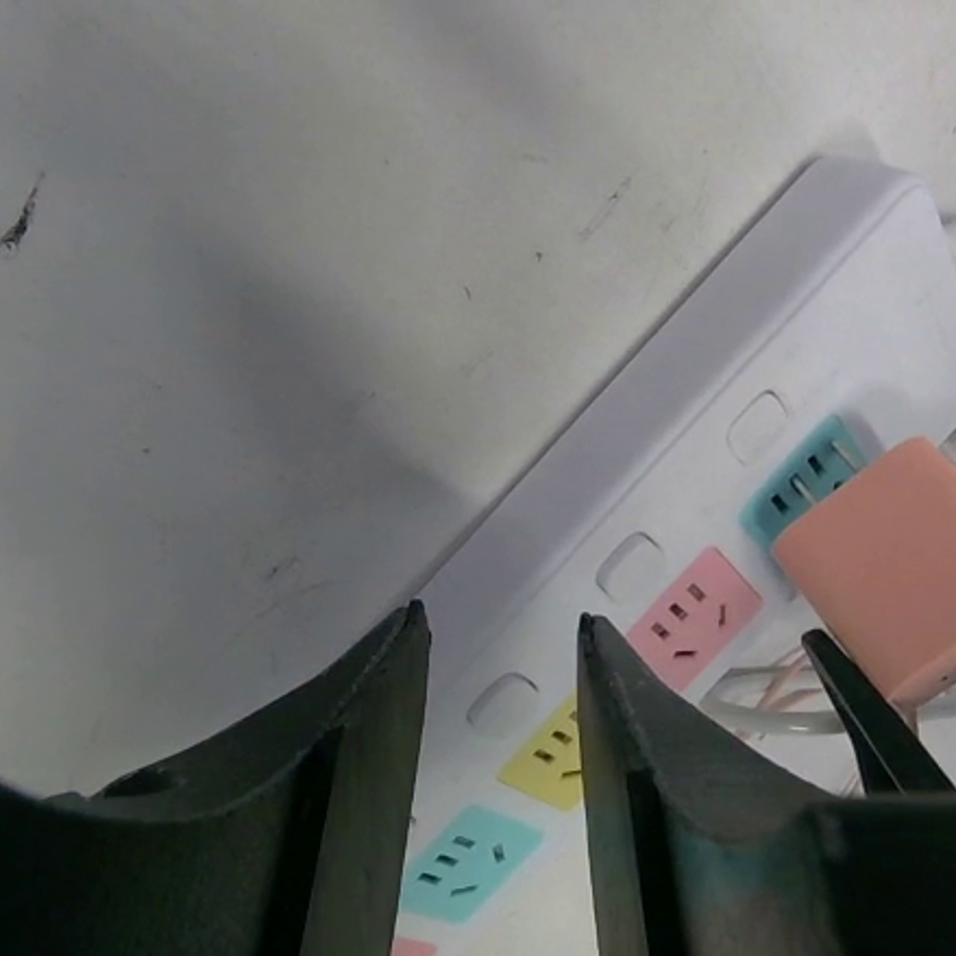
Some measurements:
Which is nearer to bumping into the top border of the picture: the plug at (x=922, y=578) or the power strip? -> the power strip
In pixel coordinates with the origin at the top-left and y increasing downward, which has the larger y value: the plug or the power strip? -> the plug
